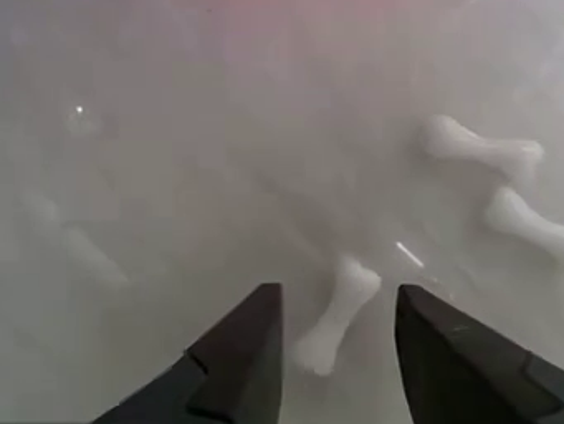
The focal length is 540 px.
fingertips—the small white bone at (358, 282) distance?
It's 0.5 inches.

